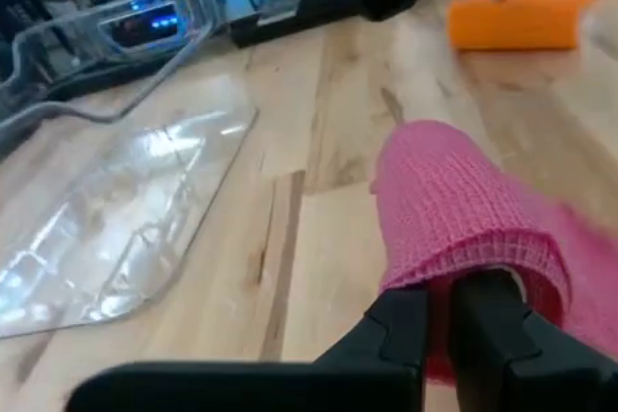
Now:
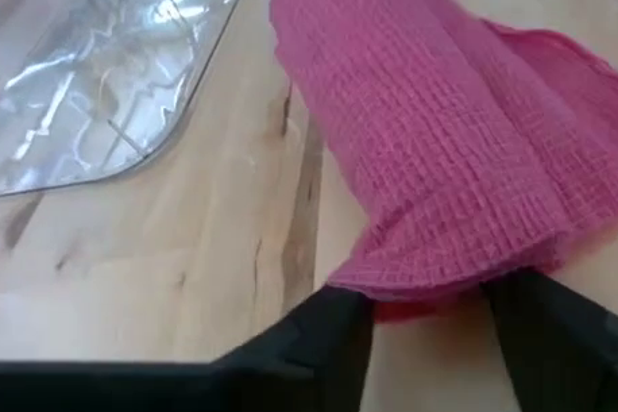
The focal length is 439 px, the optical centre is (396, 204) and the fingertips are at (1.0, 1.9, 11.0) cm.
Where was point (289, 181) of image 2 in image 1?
[261, 323]
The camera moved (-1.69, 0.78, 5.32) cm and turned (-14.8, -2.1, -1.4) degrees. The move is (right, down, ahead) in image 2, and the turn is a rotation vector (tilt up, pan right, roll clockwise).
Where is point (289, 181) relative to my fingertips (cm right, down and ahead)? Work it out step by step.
Same point in image 1: (261, 323)
Lens distortion: small
Corrected for the turn = (261, 323) rotated by (14.8, 2.1, 1.4) degrees = (281, 203)
Parallax in y = 203 - 181 = 22 px
Pixels from centre = 203 - 204 = -1 px
Depth = (focal length * move down - pixels from centre * move ahead) / parallax = (439 * 0.78 - (-1) * 5.32) / 22 = (342.42 - (-5.32)) / 22 = 347.74 / 22 = 15.8 cm
Right of the camera = (x - centre x) * depth / focal length = (289 - 396) * 15.8 / 439 = -3.9 cm
Down from the camera = (y - centre y) * depth / focal length = (181 - 204) * 15.8 / 439 = -0.8 cm
Offset = (right, down, depth) - fingertips = (-3.9, -0.8, 15.8) - (1.0, 1.9, 11.0) = (-4.9, -2.7, 4.8) cm
Between the fingers? no
